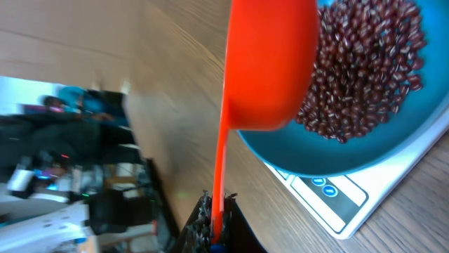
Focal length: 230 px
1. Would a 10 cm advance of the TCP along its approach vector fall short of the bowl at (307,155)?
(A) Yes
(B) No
(B) No
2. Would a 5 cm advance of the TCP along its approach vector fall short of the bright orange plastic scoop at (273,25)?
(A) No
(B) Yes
(A) No
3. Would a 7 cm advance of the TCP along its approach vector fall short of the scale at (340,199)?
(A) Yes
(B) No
(A) Yes
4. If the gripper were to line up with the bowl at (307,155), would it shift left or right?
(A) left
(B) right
(B) right
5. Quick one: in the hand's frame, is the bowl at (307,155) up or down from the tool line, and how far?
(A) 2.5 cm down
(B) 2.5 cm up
(A) 2.5 cm down
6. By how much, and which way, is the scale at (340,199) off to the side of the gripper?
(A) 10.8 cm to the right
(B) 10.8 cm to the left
(A) 10.8 cm to the right
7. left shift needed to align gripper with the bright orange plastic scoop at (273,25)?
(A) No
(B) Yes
(A) No
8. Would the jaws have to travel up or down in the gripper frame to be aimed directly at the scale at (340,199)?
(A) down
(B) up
(A) down
